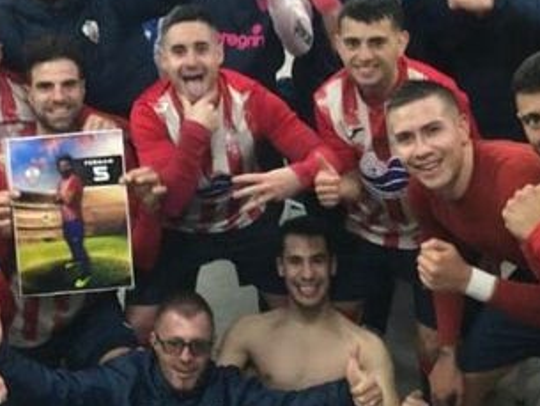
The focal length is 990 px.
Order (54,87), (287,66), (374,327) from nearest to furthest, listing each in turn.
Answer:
1. (54,87)
2. (374,327)
3. (287,66)

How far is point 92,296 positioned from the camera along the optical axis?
2.87m

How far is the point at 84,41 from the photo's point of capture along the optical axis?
9.97ft

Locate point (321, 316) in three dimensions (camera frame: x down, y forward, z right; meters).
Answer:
(0.32, 2.85, 0.14)

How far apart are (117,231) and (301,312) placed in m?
0.59

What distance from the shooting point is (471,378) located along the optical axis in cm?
252

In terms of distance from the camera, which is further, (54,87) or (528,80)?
(54,87)

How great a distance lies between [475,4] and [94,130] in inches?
43.6

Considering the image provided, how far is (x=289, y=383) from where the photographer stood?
9.16 feet

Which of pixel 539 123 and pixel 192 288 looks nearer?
pixel 539 123

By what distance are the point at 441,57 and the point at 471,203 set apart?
3.03 feet

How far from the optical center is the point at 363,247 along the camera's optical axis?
2.97m

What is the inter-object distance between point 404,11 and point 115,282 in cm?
114

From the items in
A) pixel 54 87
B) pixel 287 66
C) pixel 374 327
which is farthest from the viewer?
pixel 287 66

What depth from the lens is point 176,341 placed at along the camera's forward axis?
7.85ft

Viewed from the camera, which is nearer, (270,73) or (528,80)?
(528,80)

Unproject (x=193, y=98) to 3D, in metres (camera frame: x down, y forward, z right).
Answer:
(-0.30, 2.85, -0.22)

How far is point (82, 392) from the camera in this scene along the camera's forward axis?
2374 millimetres

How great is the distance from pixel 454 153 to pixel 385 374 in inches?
27.8

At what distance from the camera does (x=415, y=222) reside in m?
2.84

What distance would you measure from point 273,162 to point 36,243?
919mm

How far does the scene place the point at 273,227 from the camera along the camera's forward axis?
307 centimetres

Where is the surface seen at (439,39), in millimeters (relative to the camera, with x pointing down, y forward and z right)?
(-499, 3052, 518)
